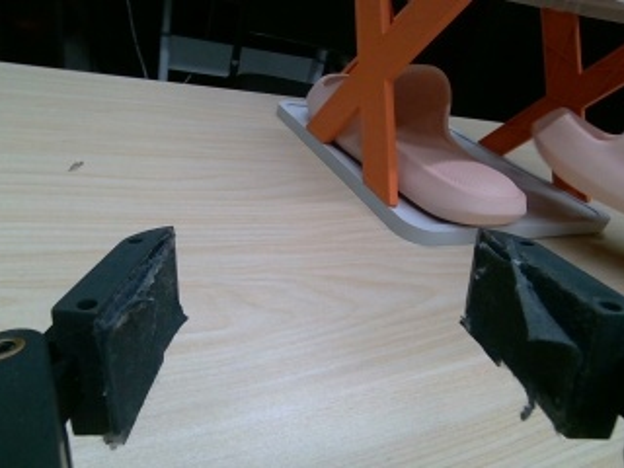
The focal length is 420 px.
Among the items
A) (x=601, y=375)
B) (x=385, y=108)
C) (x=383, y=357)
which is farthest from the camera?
(x=385, y=108)

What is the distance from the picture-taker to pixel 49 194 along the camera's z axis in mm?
235

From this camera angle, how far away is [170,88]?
45.2cm

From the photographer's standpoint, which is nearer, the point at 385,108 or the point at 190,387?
the point at 190,387

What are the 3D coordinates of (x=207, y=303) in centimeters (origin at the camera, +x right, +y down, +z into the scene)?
(-4.9, 3.2, 19.5)

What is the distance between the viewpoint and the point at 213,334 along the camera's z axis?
18.1cm

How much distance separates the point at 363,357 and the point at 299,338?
3.0cm

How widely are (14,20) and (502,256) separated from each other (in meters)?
1.97

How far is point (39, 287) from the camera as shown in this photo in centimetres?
17.6

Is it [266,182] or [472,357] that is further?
[266,182]

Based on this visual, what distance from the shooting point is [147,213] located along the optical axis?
24.3 cm

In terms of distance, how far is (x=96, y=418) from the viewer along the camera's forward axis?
6.7 centimetres

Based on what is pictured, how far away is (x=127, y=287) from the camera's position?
0.07 m

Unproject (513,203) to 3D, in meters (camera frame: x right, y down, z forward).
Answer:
(0.143, -0.022, 0.309)

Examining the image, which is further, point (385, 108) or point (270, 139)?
point (270, 139)

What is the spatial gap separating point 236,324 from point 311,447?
62mm

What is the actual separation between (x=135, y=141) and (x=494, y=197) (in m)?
0.27

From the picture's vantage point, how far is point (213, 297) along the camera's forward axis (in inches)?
7.86

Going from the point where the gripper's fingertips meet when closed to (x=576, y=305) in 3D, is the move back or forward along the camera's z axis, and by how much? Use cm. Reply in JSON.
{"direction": "back", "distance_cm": 4.0}

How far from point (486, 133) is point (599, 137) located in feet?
1.06

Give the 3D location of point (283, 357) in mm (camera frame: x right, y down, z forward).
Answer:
(-12, 53, 180)

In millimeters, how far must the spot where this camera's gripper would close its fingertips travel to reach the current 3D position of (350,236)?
168

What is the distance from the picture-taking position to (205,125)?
38.5cm

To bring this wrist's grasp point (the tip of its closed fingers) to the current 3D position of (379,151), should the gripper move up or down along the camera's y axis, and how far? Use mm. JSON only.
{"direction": "up", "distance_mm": 67}

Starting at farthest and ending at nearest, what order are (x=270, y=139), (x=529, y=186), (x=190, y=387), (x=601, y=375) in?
(x=529, y=186), (x=270, y=139), (x=190, y=387), (x=601, y=375)

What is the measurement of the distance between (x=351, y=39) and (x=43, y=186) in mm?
1038

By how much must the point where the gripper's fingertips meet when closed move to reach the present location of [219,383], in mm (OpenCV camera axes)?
(-39, 50, 48)
